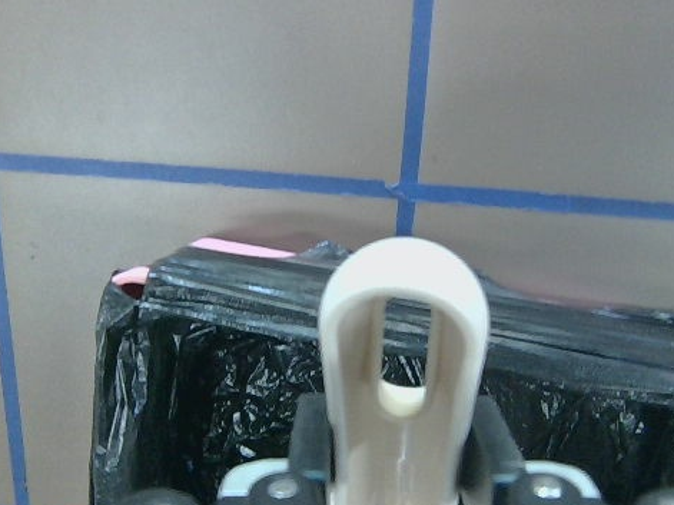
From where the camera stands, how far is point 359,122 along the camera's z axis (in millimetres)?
353

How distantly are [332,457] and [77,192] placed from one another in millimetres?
290

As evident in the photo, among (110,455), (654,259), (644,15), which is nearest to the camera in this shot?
(110,455)

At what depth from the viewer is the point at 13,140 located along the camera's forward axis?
0.372 meters

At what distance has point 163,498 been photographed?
10.0 centimetres

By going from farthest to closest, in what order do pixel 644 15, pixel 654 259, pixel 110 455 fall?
pixel 654 259 > pixel 644 15 > pixel 110 455

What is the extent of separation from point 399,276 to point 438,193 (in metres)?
0.248

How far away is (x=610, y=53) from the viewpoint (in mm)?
338

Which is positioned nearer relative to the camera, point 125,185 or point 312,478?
point 312,478

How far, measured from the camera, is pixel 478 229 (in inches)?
14.24

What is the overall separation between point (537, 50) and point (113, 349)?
25.0 cm

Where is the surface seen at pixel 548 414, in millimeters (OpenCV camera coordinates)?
(120, 92, 370)

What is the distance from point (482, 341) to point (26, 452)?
39.7cm

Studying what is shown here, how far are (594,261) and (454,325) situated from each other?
0.865 feet

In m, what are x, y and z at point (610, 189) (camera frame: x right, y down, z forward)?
(0.145, -0.033, 0.351)

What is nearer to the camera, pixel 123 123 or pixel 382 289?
pixel 382 289

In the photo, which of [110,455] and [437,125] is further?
[437,125]

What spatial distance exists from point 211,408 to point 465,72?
0.779 ft

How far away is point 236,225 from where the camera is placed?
0.373 metres

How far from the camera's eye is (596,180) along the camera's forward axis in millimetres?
351

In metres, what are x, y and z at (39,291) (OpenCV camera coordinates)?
(-0.177, 0.023, 0.394)

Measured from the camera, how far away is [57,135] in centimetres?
36.9

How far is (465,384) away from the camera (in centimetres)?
12.6
